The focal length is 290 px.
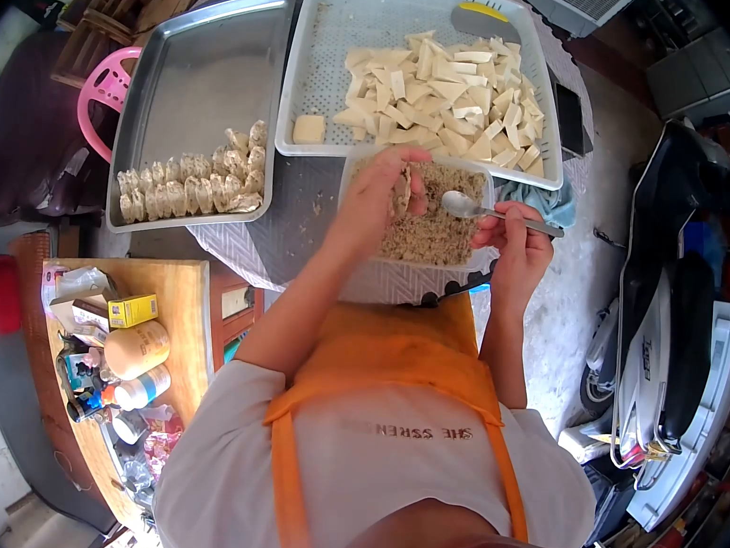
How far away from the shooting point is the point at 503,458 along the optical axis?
18.3cm

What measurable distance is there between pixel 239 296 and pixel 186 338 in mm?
324

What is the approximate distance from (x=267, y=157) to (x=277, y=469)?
37.7 centimetres

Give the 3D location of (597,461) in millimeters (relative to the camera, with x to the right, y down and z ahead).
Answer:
(1258, 970, 911)

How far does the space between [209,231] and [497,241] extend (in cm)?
41.9

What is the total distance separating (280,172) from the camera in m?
0.421

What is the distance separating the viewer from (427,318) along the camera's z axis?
0.439 meters

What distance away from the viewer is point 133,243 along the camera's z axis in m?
1.083

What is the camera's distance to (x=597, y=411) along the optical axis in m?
0.887

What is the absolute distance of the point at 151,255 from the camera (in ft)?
3.612

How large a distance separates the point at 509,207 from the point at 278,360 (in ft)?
0.992

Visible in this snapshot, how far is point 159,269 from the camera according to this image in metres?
0.556

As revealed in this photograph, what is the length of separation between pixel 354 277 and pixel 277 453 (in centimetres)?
30.1

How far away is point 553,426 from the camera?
1.210 m

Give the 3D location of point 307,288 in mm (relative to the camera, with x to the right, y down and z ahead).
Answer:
(-57, 14, 288)

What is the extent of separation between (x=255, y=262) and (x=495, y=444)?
40.0 cm

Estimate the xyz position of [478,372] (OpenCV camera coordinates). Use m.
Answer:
(0.120, 0.103, 0.278)

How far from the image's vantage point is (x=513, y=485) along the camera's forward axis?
157mm
